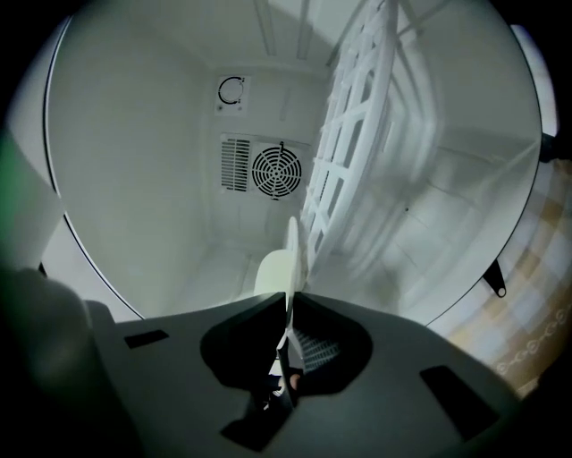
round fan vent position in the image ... 275,172
